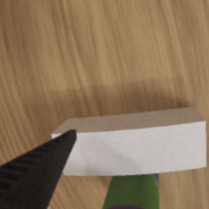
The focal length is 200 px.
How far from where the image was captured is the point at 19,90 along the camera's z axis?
239mm

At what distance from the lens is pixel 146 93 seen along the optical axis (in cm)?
20.3

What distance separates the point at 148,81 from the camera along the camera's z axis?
7.82 inches

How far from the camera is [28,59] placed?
224 millimetres

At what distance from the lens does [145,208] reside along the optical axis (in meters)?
0.15

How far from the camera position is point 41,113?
0.24 m

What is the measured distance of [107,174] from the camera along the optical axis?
191 mm

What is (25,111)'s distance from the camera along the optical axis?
9.64 inches

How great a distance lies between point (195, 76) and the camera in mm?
186
